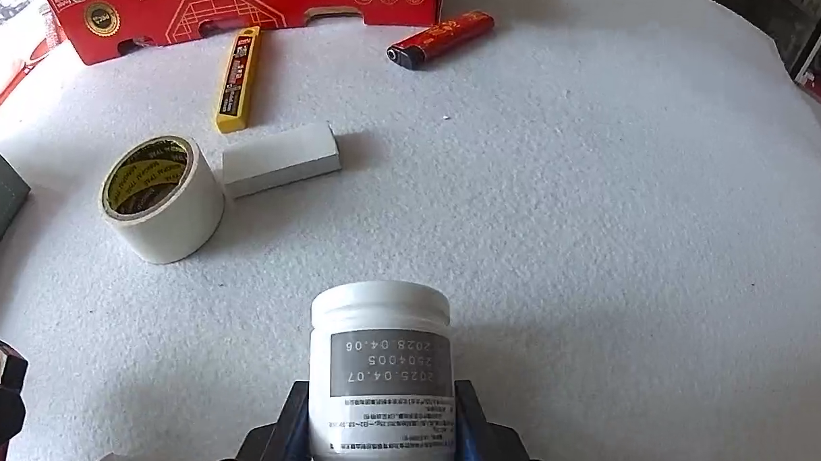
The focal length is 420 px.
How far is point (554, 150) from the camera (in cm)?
17.3
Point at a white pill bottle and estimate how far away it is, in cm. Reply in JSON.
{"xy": [380, 407], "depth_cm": 9.0}
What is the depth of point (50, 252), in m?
0.16
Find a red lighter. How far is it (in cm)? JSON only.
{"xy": [432, 42], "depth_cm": 19.8}
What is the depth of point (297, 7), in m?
0.21
